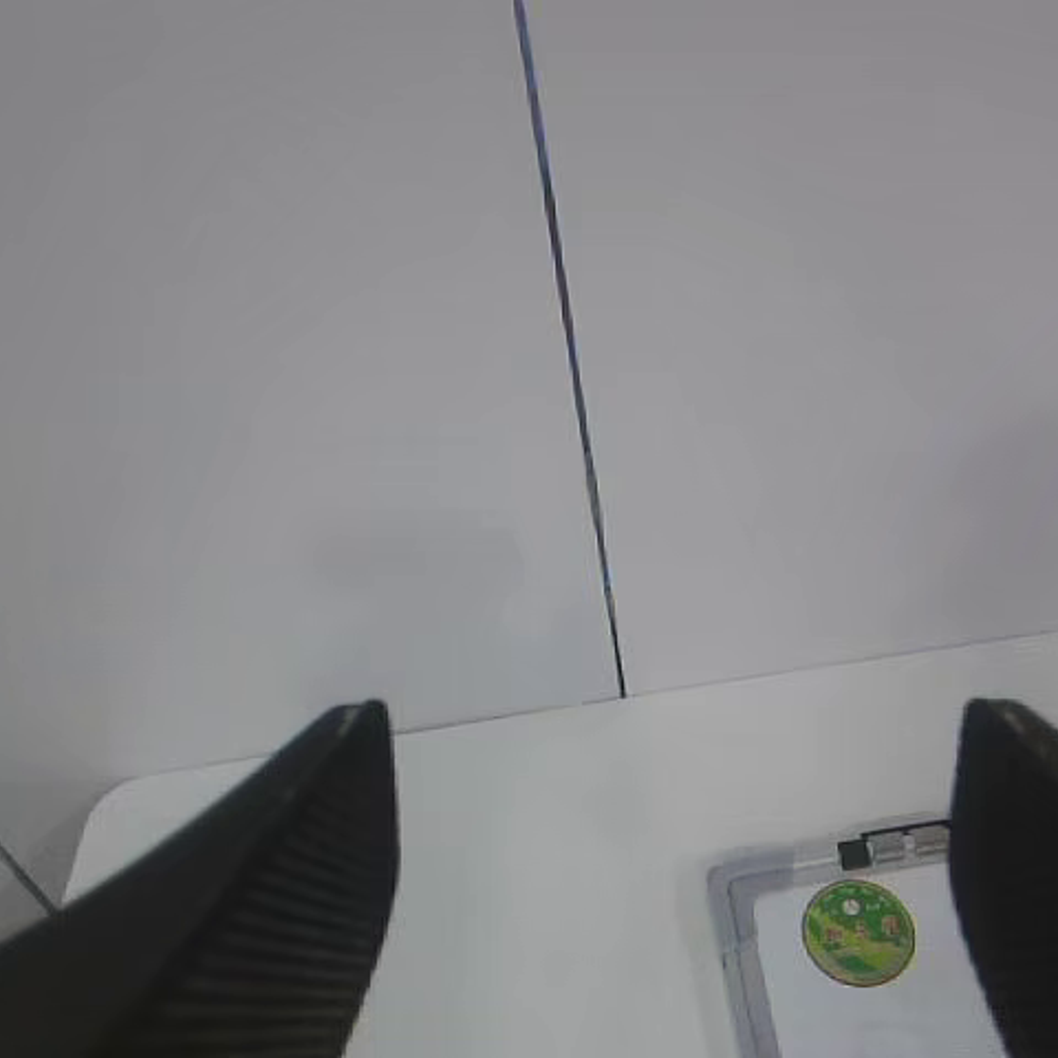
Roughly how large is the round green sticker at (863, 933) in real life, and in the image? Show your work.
Physical span ~ 5.5 cm
Endpoints: (801, 933), (915, 933)
Span in the image = 915 - 801 = 114 px
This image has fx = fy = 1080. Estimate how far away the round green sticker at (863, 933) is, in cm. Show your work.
Distance = focal length * physical span / span in the image = 1080 * 5.5 / 114 = 52.1 cm
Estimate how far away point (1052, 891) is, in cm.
9.3
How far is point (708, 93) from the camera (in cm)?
42.4
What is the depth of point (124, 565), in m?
0.538
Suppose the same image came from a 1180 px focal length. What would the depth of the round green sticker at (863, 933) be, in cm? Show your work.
Distance = focal length * physical span / span in the image = 1180 * 5.5 / 114 = 56.9 cm
